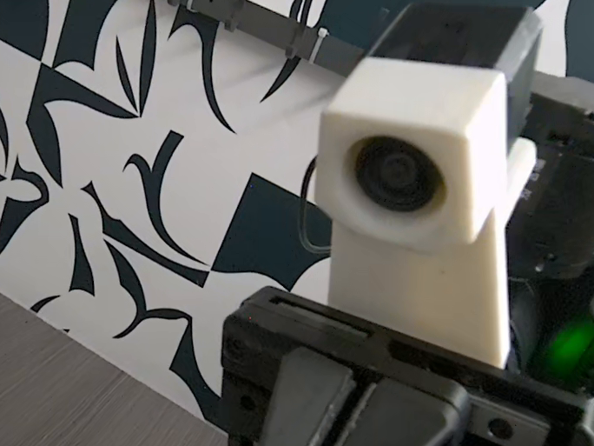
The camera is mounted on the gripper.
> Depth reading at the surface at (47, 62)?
I'd estimate 765 mm.
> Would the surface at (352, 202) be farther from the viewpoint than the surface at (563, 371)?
no
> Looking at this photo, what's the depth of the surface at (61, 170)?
The depth is 788 mm.
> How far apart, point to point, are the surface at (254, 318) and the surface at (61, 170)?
About 697 mm, straight-line.
